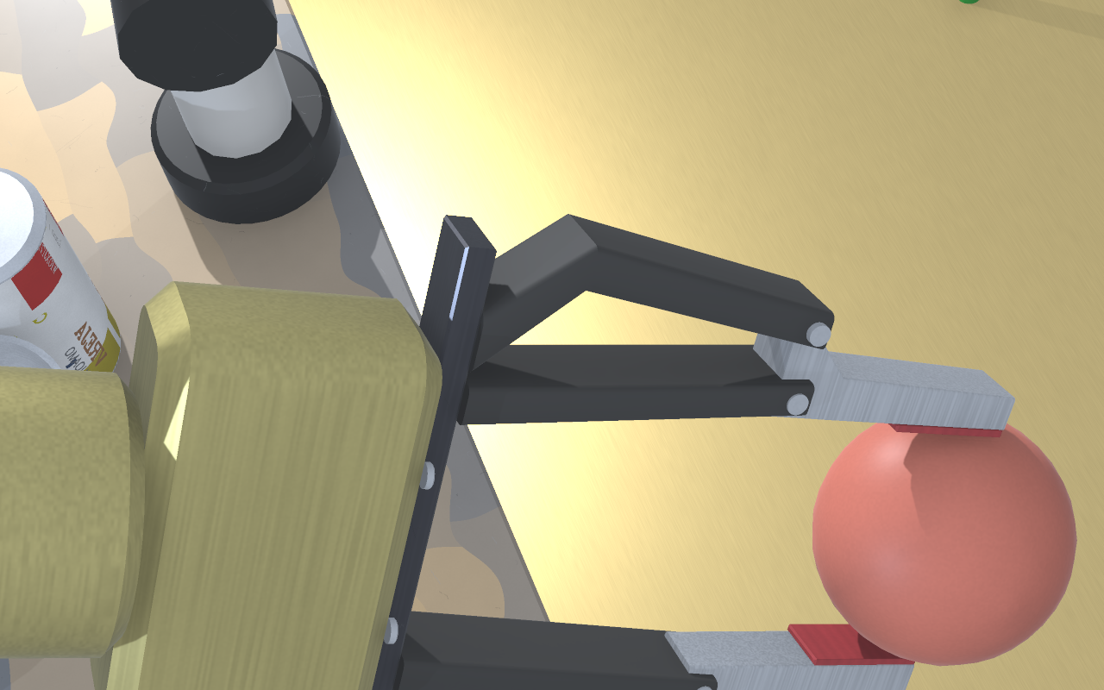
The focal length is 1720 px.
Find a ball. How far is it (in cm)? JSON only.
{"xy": [944, 542], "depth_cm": 35.1}
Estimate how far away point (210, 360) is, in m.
0.284
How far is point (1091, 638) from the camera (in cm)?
152.2
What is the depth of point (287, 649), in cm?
31.4
